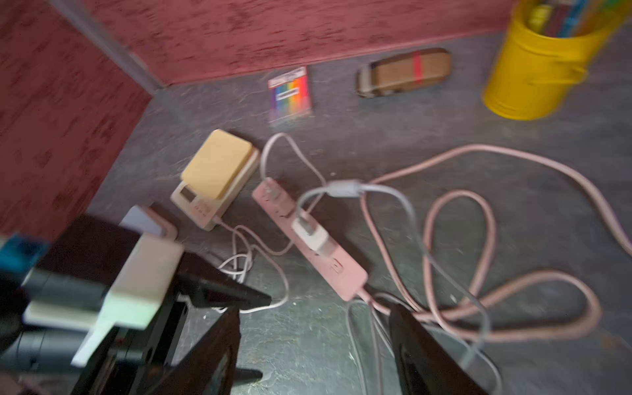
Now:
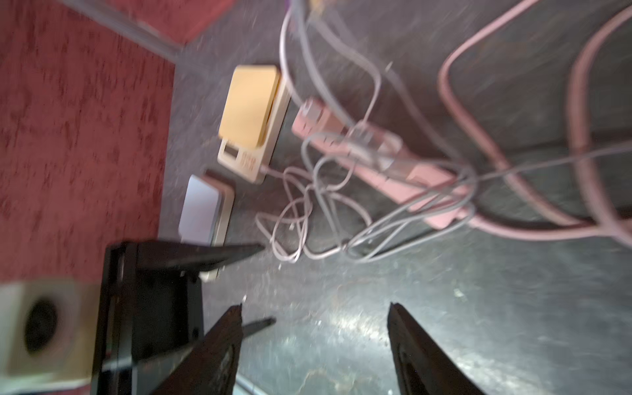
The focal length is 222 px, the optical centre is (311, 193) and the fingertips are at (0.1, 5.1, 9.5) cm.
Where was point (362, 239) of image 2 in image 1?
[288, 301]
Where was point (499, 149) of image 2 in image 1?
[388, 252]
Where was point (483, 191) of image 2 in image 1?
[375, 278]
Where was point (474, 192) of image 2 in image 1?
[370, 278]
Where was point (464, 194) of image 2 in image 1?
[364, 278]
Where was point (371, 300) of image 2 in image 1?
[285, 358]
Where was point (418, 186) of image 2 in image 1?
[335, 266]
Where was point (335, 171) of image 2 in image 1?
[278, 239]
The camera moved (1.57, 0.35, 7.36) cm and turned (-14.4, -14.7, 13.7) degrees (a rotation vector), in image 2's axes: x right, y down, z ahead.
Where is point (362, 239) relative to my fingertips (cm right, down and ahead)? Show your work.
Same point in image 1: (288, 301)
Lens distortion: small
Without the rotation = (288, 301) rotated by (14.4, 14.7, -13.7) degrees = (363, 235)
Shift in y = 235 − 239 = -4 px, too small to triangulate
Estimated depth ≈ 26.1 cm
Right of the camera ≈ 6.0 cm
Down from the camera ≈ 5.0 cm
Offset = (right, down, depth) − fingertips = (6.0, 5.0, 26.1) − (0.1, 5.1, 9.5) = (5.9, -0.1, 16.6) cm
Is that point where the fingertips would close? no
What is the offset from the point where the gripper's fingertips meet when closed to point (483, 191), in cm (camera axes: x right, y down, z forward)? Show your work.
Same point in image 1: (375, 278)
Lens distortion: small
Without the rotation = (375, 278) rotated by (14.4, 14.7, -13.7) degrees = (451, 200)
Shift in x = 451 − 483 = -32 px
Pixels from centre = 451 − 311 = 140 px
Depth = (focal length × move right − pixels from centre × move ahead) ÷ shift = (222 × 1.57 − 140 × 7.36) ÷ (-32) = (348.54 − 1030.4) ÷ (-32) = -681.86 ÷ (-32) = 21.3 cm
Right of the camera = (x − centre x) × depth ÷ focal length = (483 − 311) × 21.3 ÷ 222 = 16.5 cm
Down from the camera = (y − centre y) × depth ÷ focal length = (191 − 193) × 21.3 ÷ 222 = -0.2 cm
Offset = (right, down, depth) − fingertips = (16.5, -0.2, 21.3) − (0.1, 5.1, 9.5) = (16.4, -5.3, 11.8) cm
Is that point where the fingertips would close? no
